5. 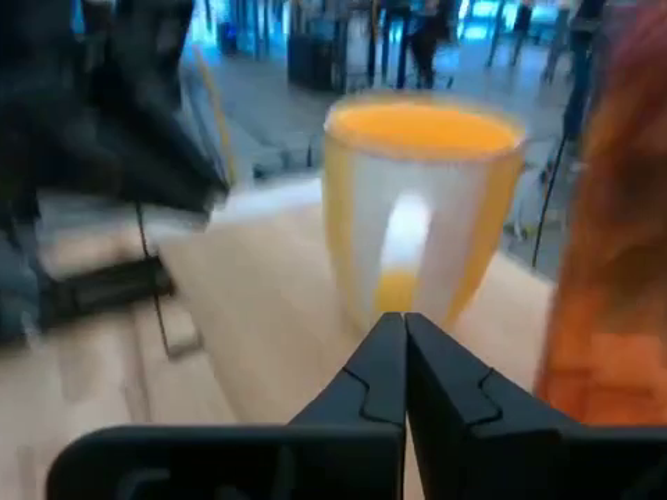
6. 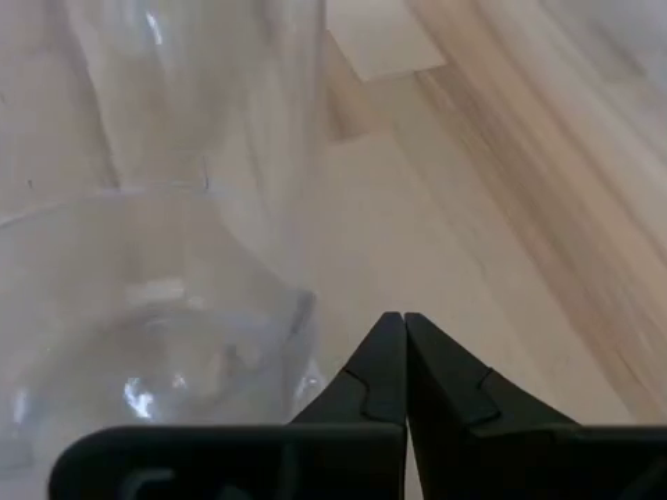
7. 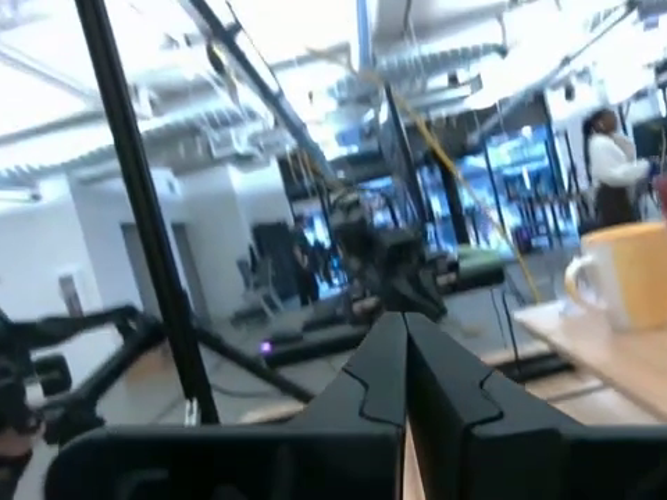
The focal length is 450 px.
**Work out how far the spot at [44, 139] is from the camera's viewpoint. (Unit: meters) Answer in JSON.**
{"answer_m": 4.418}

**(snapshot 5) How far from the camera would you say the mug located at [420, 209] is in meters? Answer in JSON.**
{"answer_m": 0.179}

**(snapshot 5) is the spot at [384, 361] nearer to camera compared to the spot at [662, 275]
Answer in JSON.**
{"answer": true}

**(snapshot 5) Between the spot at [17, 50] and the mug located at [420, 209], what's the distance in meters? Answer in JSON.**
{"answer_m": 0.160}

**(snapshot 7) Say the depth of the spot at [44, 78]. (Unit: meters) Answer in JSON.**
{"answer_m": 3.561}

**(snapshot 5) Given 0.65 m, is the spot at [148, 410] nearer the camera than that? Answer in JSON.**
{"answer": true}

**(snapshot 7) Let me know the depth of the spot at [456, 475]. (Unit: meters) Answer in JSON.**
{"answer_m": 0.067}

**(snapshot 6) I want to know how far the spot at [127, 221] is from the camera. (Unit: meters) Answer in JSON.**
{"answer_m": 0.134}

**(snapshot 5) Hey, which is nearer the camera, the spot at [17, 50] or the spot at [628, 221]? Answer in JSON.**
{"answer": "spot at [628, 221]"}

